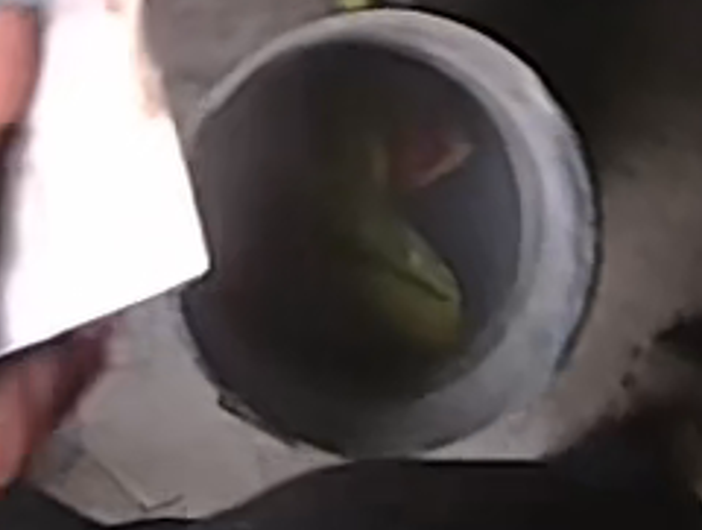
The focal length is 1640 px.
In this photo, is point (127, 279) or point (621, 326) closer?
point (127, 279)

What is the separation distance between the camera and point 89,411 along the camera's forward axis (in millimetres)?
1415

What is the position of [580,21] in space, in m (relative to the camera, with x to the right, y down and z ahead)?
(0.201, -0.212, 1.430)

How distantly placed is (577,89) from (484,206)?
0.667ft

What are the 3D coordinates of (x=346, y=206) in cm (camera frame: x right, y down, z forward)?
(-0.3, -4.6, 130.2)

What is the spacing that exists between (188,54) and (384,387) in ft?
1.102

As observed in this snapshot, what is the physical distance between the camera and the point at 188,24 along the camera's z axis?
1.414 metres

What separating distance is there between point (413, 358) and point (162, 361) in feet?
0.748

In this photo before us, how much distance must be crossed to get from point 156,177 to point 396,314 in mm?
947

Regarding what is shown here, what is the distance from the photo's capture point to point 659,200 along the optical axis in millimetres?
1455

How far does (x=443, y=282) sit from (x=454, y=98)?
0.488 ft

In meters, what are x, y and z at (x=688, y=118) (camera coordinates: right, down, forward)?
(0.294, -0.127, 1.420)

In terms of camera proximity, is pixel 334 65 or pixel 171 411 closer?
pixel 334 65

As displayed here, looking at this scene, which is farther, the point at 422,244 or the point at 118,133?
the point at 422,244

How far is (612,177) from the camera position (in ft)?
4.764

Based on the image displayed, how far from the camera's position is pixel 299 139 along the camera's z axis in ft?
4.193

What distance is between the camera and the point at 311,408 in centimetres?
134.3

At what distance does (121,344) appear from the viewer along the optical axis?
1.421m

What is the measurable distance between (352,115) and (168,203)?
0.900 meters

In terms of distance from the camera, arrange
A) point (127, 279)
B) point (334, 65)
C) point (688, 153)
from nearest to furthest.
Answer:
1. point (127, 279)
2. point (334, 65)
3. point (688, 153)

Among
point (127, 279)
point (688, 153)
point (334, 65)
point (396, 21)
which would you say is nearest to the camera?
point (127, 279)

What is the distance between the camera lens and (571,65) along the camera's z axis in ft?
4.729

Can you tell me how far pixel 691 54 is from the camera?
1.406 metres
